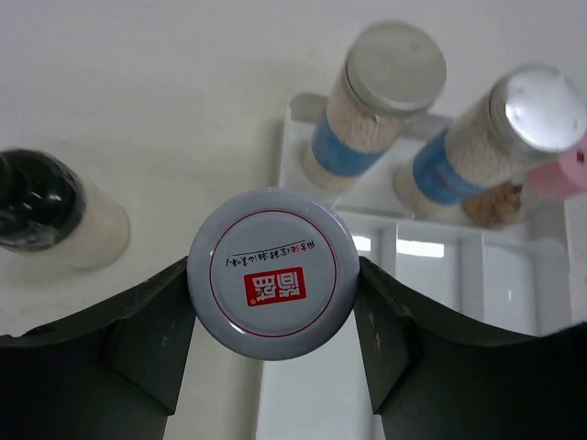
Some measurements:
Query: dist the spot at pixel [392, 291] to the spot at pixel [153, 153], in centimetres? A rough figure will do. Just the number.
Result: 29
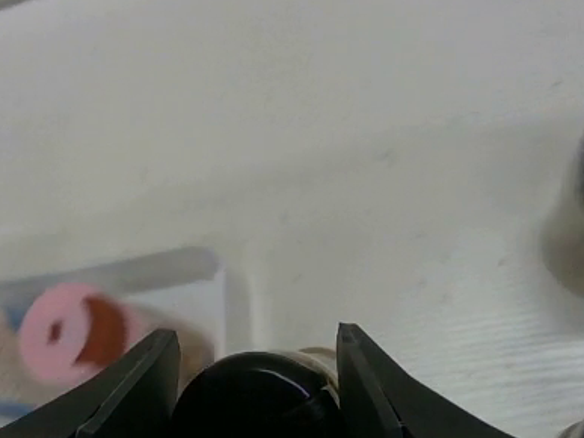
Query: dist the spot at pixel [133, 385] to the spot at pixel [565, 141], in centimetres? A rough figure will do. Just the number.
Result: 32
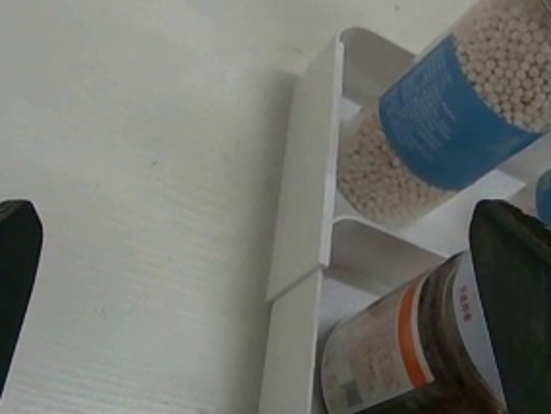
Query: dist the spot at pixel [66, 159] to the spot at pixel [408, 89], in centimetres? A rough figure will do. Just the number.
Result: 14
